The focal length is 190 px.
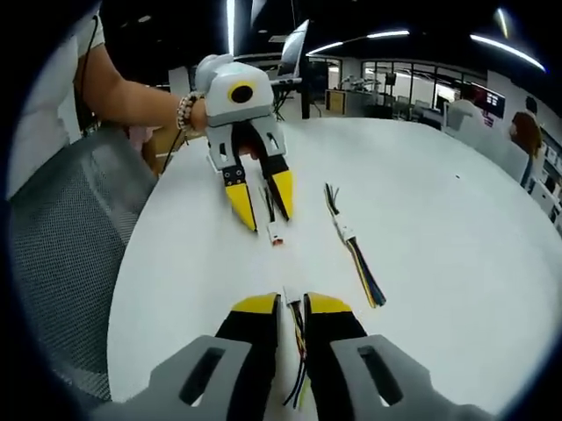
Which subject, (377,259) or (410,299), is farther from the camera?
(377,259)

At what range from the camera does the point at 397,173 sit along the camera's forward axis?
0.270m

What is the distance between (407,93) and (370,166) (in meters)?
5.825

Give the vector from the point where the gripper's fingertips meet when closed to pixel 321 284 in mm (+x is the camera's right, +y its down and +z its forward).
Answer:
(15, -1, 7)

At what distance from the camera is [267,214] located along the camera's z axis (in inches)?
8.02

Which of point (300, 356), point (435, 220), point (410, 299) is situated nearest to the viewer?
point (300, 356)

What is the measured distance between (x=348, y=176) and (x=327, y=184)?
5.0cm

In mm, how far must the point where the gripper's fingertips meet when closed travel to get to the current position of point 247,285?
45

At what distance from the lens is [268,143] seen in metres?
0.193

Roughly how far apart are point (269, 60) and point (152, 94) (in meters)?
6.645

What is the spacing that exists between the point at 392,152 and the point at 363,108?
4.930 metres

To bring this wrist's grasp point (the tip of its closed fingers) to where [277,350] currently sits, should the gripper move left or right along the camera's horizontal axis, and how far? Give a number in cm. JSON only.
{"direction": "left", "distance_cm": 1.8}

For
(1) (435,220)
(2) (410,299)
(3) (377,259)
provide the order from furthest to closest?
(1) (435,220), (3) (377,259), (2) (410,299)

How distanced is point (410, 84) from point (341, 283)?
238.96 inches

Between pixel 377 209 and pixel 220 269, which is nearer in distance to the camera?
pixel 220 269

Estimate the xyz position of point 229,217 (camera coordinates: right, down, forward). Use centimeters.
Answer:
(-6.6, 0.4, 20.3)

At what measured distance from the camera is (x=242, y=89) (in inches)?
5.78

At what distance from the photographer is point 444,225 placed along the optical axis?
0.169 metres

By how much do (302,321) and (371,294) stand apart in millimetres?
56

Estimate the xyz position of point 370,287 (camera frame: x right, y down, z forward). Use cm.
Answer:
(6.3, 5.6, 12.6)

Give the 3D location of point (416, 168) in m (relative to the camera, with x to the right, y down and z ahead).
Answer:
(0.245, -0.087, 0.287)

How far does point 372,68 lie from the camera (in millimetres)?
4181

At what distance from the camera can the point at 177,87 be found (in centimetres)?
436.8

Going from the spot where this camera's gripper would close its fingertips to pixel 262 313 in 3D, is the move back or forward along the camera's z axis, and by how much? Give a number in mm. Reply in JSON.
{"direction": "back", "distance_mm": 42}

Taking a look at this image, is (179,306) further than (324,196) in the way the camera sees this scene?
No

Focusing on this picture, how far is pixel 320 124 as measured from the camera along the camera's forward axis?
53.4 centimetres

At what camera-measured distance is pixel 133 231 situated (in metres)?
0.190
